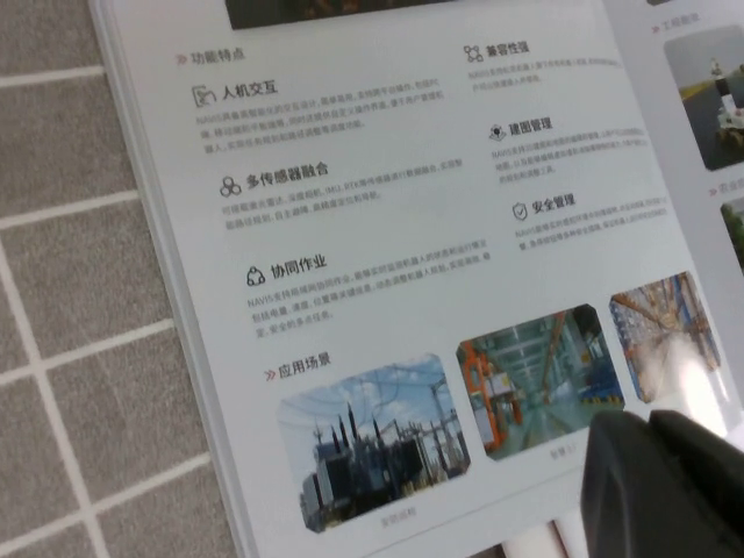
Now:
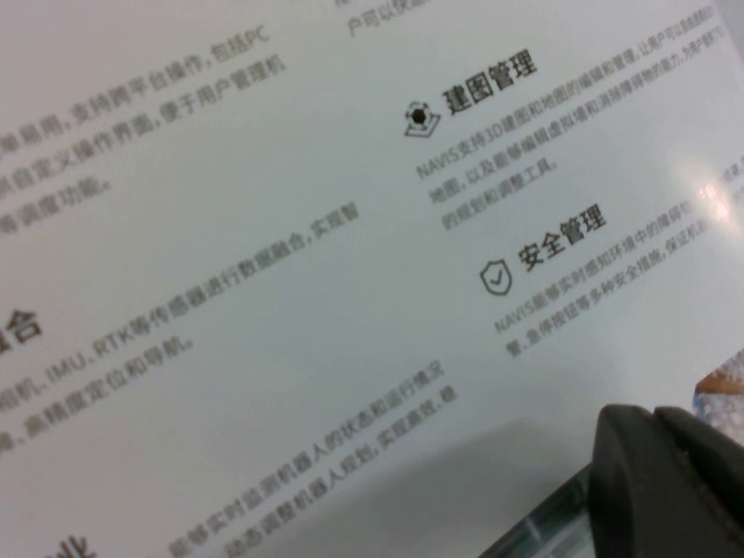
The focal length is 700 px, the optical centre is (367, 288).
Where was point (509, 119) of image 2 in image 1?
[537, 144]
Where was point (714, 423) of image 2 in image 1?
[619, 321]
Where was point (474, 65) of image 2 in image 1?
[524, 117]
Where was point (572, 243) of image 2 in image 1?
[558, 207]
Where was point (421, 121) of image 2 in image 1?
[497, 133]
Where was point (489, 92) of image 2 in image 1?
[529, 130]
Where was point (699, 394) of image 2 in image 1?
[613, 301]
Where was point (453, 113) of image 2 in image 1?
[512, 134]
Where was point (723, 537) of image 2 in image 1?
on the gripper
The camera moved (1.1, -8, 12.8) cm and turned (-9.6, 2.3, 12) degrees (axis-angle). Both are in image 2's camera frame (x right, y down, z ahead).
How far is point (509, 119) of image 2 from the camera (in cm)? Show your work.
Match in image 1: (537, 144)
Lens distortion: small
Without the rotation = (537, 144) rotated by (9.6, -2.3, -12) degrees = (468, -13)
Shift in y = -13 - 119 = -132 px
Pixels from centre = -13 - 288 = -301 px
Depth = (focal length * move down - pixels from centre * move ahead) / shift = (700 * (-8) - (-301) * 12.8) / (-132) = (-5600 - (-3852.8)) / (-132) = -1747.2 / (-132) = 13.2 cm
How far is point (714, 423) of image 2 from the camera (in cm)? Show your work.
Match in image 1: (619, 321)
Lens distortion: small
Without the rotation = (619, 321) rotated by (9.6, -2.3, -12) degrees = (580, 154)
Shift in y = 154 - 423 = -269 px
Pixels from centre = 154 - 288 = -134 px
Depth = (focal length * move down - pixels from centre * move ahead) / shift = (700 * (-8) - (-134) * 12.8) / (-269) = (-5600 - (-1715.2)) / (-269) = -3884.8 / (-269) = 14.4 cm
